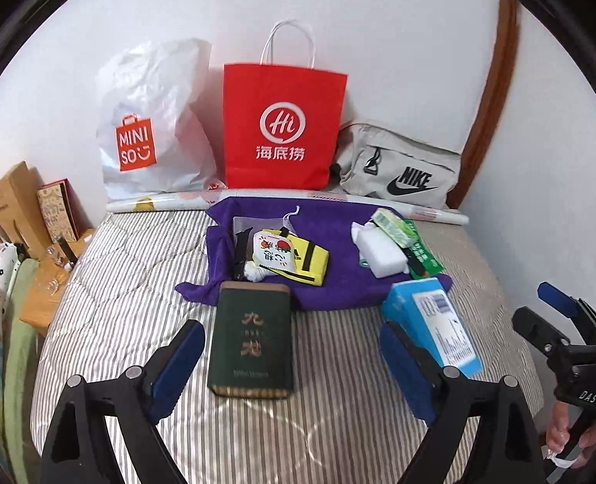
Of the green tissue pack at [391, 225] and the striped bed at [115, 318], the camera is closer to the striped bed.
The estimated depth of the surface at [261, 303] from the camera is 0.242 m.
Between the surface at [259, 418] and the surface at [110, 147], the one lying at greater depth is the surface at [110, 147].
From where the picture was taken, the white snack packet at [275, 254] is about 0.324 m away.
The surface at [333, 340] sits 0.287 m from the camera.
